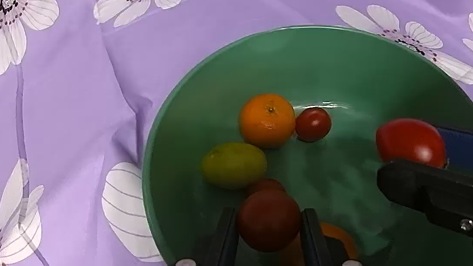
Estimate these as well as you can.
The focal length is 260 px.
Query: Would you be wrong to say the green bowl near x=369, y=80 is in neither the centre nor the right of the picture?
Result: Yes
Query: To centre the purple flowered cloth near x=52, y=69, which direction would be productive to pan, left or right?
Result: Left
